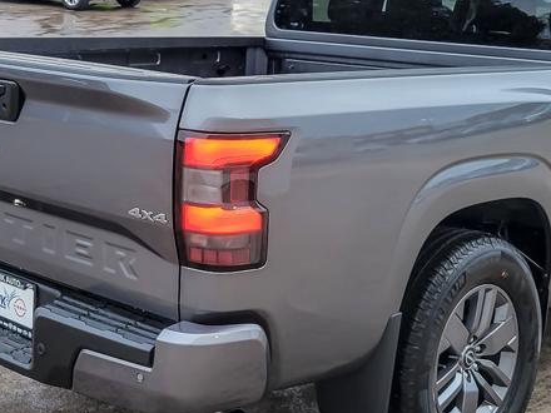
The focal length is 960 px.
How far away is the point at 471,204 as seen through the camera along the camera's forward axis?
3.09 m

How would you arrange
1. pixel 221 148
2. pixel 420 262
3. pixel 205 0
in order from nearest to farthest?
1. pixel 221 148
2. pixel 420 262
3. pixel 205 0

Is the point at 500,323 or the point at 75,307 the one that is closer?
the point at 75,307

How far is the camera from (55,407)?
12.4 ft

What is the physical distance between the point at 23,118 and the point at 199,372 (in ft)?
3.06

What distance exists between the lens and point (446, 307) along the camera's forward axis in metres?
3.05

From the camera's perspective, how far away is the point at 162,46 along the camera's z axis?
4498mm

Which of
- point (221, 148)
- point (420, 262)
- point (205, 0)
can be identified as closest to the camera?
point (221, 148)

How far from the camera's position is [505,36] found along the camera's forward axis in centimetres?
405

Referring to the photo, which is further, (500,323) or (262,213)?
(500,323)

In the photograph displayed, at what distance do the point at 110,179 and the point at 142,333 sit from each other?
428 mm

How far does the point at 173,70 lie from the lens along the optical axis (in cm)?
459

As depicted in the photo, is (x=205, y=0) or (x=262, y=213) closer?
(x=262, y=213)

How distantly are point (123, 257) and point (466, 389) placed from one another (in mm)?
1295

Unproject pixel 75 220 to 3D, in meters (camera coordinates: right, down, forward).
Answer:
(-0.58, 0.04, 2.77)

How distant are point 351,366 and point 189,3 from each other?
851 inches

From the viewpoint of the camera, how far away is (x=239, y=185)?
2.50 meters

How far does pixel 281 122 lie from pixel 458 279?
88cm

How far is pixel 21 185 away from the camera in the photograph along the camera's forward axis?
2850mm

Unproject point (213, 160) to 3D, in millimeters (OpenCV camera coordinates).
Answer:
(-159, -117, 2459)

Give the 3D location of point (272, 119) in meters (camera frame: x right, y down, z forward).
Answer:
(-0.01, -0.23, 2.52)

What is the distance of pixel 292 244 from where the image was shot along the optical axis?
2.60 metres

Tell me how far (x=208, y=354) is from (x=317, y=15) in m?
2.64
